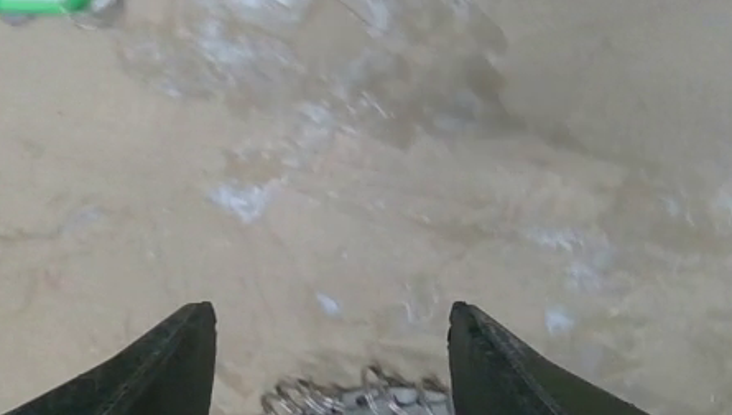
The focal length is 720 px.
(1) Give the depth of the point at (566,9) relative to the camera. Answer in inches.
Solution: Roughly 7.5 inches.
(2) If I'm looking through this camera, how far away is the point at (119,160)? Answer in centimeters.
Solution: Estimated at 25.2 centimeters.
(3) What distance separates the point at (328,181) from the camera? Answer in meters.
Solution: 0.230 meters.
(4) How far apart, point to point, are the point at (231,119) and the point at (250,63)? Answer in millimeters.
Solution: approx 20 millimeters
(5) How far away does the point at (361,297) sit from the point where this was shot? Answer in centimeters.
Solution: The depth is 24.2 centimeters.
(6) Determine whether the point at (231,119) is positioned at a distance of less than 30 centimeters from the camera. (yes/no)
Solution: Yes.
